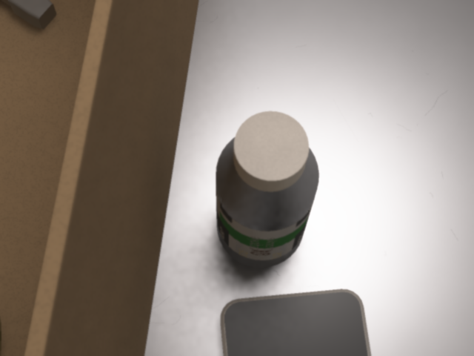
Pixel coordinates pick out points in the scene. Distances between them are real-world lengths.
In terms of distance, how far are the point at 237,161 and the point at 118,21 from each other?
4.23 inches

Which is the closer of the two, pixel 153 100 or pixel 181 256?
pixel 153 100

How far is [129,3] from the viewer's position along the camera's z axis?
266mm

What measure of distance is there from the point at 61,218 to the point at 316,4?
0.31 m

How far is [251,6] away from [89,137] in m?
0.28

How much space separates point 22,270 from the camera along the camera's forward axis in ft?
1.42

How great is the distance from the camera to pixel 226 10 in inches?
19.24

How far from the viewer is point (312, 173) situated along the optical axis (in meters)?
0.37

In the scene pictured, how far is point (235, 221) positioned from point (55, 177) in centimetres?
11.9

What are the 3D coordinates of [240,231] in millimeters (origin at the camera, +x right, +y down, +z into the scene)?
(1, 24, 388)

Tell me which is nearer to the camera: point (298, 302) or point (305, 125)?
point (298, 302)

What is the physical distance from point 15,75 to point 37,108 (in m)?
0.02

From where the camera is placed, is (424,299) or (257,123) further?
(424,299)

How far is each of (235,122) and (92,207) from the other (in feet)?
0.75

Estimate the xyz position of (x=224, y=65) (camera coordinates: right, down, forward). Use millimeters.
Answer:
(-7, -62, 477)

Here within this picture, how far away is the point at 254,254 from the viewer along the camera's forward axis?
1.363ft

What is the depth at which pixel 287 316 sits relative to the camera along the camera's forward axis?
0.42 m

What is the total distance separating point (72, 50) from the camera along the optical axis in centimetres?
47.5

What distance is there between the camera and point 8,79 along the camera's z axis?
46.8cm

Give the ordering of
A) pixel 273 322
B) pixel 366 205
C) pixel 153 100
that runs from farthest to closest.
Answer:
pixel 366 205
pixel 273 322
pixel 153 100

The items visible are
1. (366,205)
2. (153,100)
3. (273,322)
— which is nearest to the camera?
(153,100)

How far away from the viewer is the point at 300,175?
1.154 ft

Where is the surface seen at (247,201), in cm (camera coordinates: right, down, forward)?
(0.4, 1.0, 36.1)
